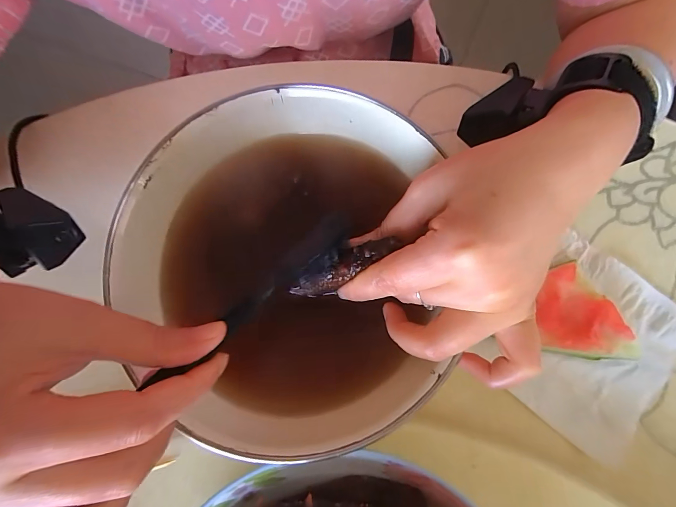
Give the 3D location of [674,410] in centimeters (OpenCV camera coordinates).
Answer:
(23.5, 11.0, 23.5)

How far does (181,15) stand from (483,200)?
262 millimetres

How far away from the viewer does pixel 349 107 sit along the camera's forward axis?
210 mm

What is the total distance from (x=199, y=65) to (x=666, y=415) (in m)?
0.52

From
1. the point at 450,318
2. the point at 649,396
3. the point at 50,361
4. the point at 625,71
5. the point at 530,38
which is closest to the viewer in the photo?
the point at 50,361

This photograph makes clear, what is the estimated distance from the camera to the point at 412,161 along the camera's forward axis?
209mm

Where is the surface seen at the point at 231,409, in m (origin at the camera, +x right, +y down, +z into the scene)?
(-0.055, 0.081, 0.174)

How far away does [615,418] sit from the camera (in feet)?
0.76

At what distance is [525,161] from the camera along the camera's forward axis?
0.15 metres

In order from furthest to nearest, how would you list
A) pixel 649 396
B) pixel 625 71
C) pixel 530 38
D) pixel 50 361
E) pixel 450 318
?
pixel 530 38, pixel 649 396, pixel 625 71, pixel 450 318, pixel 50 361

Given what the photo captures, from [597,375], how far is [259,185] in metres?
0.27

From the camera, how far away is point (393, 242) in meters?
0.17

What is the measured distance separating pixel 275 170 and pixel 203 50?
0.525 feet

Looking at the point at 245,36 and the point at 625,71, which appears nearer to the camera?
the point at 625,71

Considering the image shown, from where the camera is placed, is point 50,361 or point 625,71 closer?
point 50,361

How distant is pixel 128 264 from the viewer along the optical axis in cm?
19.5

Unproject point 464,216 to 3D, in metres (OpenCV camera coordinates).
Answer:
(0.054, -0.016, 0.144)

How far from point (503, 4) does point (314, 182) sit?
49.79 inches

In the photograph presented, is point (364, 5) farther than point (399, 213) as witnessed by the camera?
Yes

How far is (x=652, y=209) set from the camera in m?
0.26

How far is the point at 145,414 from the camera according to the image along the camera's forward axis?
12.7 centimetres

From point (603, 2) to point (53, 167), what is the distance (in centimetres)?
44.7

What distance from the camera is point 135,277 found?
0.20m
